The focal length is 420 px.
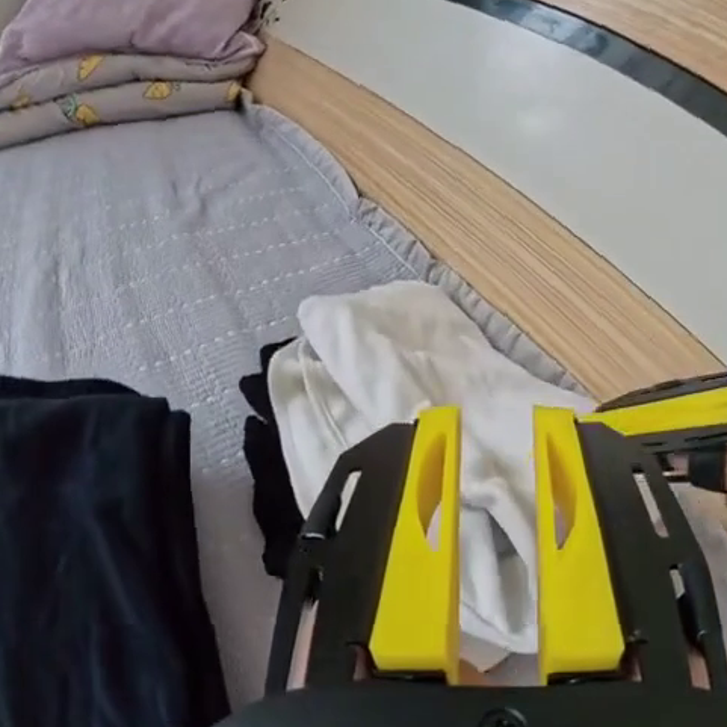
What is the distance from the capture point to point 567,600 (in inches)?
2.37

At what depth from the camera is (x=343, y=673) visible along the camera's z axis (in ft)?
0.192

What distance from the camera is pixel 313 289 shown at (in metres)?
0.477

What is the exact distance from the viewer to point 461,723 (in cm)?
4.2

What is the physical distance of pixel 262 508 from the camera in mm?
321

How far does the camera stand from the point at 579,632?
5.4 centimetres

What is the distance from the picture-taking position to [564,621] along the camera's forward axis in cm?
5.7

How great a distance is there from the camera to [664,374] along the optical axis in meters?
0.341
